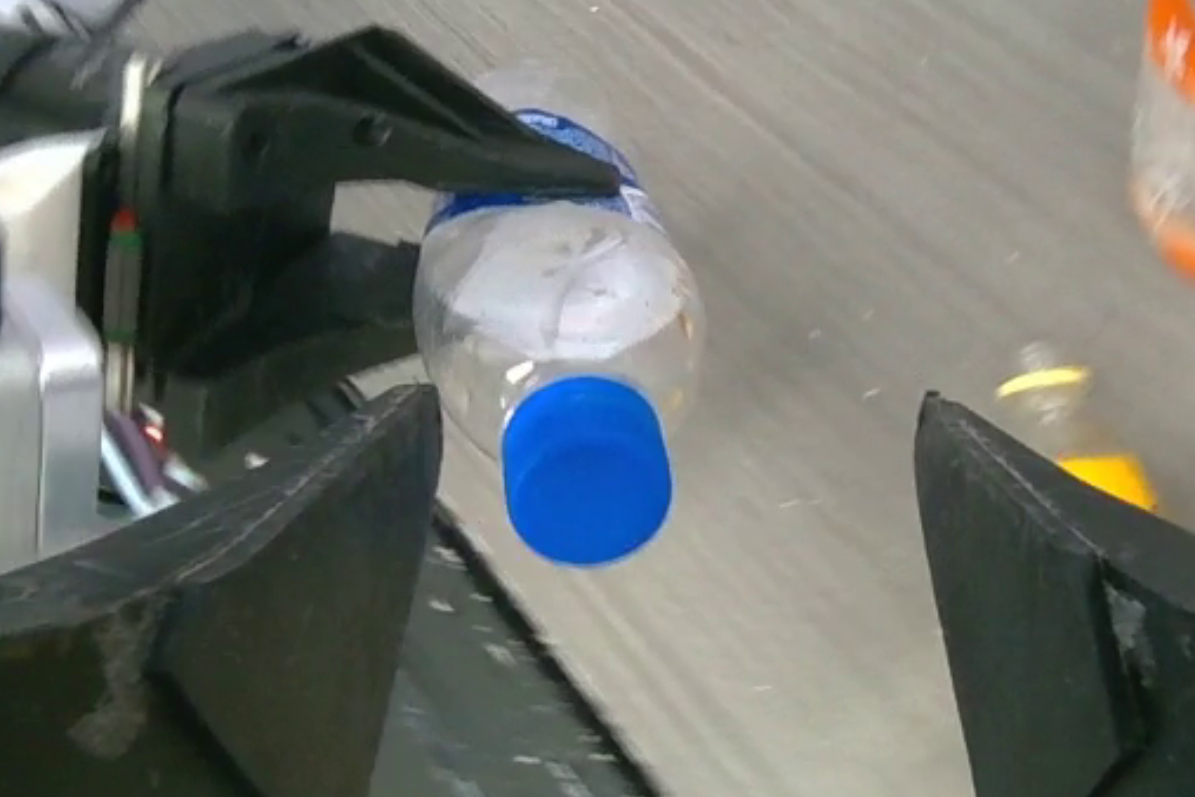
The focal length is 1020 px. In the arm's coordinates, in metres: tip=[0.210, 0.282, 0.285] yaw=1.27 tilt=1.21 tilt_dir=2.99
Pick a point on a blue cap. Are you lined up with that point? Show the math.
Blue cap: pixel (585, 456)
Going straight down, the gripper lands at: (935, 539)
Gap right in the image ≈ -0.024 m
Gap up in the image ≈ -0.002 m
Image right, in the arm's axes = (cos(yaw), sin(yaw)) = (cos(1.27), sin(1.27)) = (0.296, 0.955)
Image up, in the arm's axes = (-sin(yaw), cos(yaw)) = (-0.955, 0.296)
Move = gap right × image right + gap up × image up = -0.024 × (0.296, 0.955) + (-0.002) × (-0.955, 0.296) = (-0.005, -0.024) m
Target = tip + move = (0.210, 0.282) + (-0.005, -0.024) = (0.205, 0.258) m
Distance to move = √((-0.005)² + (-0.024)²) = 0.025 m
Lined up (within 0.02 m)? 0.025 ≥ 0.02, so no
